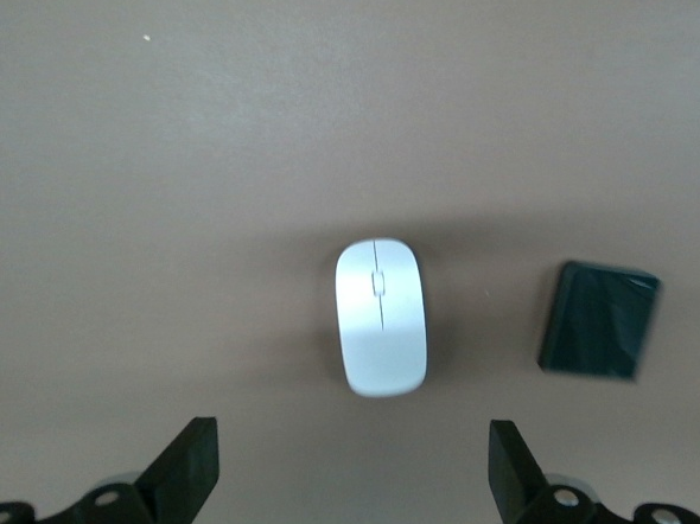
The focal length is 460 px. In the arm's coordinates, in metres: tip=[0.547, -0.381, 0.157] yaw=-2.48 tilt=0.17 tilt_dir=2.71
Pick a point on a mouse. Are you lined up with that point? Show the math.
Mouse: pixel (381, 315)
Going straight down, the gripper lands at: (350, 298)
Error right in the image: about 0.019 m
Error up in the image: about -0.013 m
Image right, in the arm's axes = (cos(yaw), sin(yaw)) = (cos(-2.48), sin(-2.48)) = (-0.789, -0.614)
Image up, in the arm's axes = (-sin(yaw), cos(yaw)) = (0.614, -0.789)
Move = error right * image right + error up * image up = 0.019 * (-0.789, -0.614) + (-0.013) * (0.614, -0.789) = (-0.023, -0.001) m
Target = tip + move = (0.547, -0.381) + (-0.023, -0.001) = (0.524, -0.382) m
Length of the move = sqrt((-0.023)^2 + (-0.001)^2) = 0.023 m
Lined up (within 0.02 m)? 0.023 >= 0.02, so no
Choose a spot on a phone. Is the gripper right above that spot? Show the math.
Phone: pixel (597, 320)
Going straight down, the gripper lands at: (350, 298)
Error right in the image: about 0.180 m
Error up in the image: about -0.028 m
Image right, in the arm's axes = (cos(yaw), sin(yaw)) = (cos(-2.48), sin(-2.48)) = (-0.789, -0.614)
Image up, in the arm's axes = (-sin(yaw), cos(yaw)) = (0.614, -0.789)
Move = error right * image right + error up * image up = 0.180 * (-0.789, -0.614) + (-0.028) * (0.614, -0.789) = (-0.159, -0.088) m
Target = tip + move = (0.547, -0.381) + (-0.159, -0.088) = (0.388, -0.469) m
Length of the move = sqrt((-0.159)^2 + (-0.088)^2) = 0.182 m
Lined up (within 0.02 m)? 0.182 >= 0.02, so no
